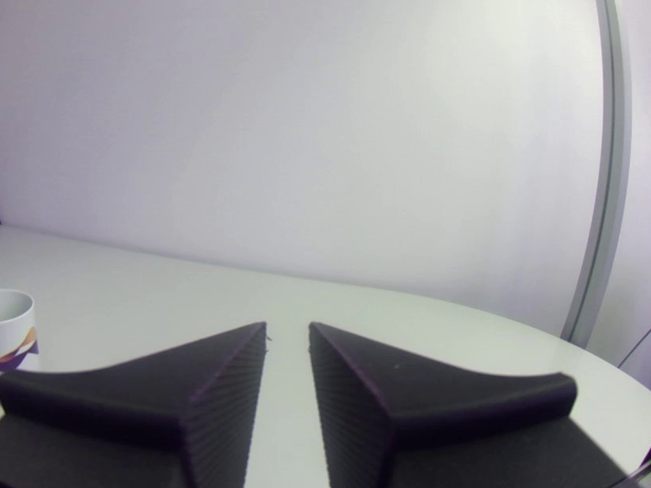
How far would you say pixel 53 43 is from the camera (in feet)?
1.994

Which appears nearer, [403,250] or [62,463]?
[62,463]

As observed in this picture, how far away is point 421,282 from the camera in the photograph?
78.2 cm

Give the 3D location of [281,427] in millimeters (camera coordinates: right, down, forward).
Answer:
(-39, 179, 320)

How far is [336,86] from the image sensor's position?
66.3cm

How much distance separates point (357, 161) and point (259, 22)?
0.351 m

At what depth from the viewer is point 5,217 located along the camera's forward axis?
0.746 metres

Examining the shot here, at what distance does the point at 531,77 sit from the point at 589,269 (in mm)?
448

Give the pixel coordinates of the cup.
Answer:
(1,333)

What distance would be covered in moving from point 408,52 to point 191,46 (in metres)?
0.447

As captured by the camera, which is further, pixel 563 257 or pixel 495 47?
pixel 563 257

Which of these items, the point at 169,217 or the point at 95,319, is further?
the point at 169,217

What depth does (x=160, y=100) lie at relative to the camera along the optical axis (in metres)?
0.663

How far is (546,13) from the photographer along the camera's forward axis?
2.093 ft

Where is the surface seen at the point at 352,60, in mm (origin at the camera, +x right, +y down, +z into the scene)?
(59, -360, 648)

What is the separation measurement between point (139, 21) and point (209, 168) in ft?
1.269

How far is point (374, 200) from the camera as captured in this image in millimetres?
729

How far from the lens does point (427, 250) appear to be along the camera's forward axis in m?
0.763
